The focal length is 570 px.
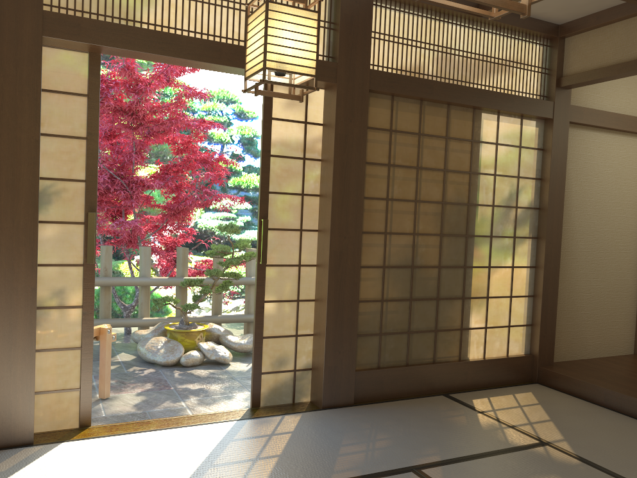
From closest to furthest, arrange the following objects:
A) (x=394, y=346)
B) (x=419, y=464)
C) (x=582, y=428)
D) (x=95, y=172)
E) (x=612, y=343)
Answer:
1. (x=419, y=464)
2. (x=95, y=172)
3. (x=582, y=428)
4. (x=394, y=346)
5. (x=612, y=343)

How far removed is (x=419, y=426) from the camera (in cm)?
367

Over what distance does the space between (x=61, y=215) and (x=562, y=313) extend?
13.5ft

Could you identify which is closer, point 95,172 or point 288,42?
point 288,42

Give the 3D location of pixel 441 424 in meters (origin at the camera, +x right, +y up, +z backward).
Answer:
(0.80, -1.21, -3.72)

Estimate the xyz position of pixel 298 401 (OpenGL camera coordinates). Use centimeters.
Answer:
(-14, -117, -407)

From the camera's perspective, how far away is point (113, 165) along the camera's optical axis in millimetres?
6400

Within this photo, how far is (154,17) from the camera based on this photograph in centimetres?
338

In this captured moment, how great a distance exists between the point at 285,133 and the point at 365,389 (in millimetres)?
1920

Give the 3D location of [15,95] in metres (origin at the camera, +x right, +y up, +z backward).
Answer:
(-1.60, 0.75, -3.00)

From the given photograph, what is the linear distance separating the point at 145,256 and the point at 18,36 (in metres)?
3.32

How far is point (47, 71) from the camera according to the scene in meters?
3.24

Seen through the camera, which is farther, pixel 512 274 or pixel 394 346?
pixel 512 274

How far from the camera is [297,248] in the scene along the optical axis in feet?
13.1

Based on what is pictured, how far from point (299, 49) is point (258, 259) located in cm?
195

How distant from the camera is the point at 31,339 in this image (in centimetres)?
310

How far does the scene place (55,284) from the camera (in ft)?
10.9

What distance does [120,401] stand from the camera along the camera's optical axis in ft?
13.7

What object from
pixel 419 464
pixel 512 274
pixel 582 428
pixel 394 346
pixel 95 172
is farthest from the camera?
pixel 512 274

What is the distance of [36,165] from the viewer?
306 cm

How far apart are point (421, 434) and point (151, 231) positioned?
4.63 meters

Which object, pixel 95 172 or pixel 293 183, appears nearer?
pixel 95 172

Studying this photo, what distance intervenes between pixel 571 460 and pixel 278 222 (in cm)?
231
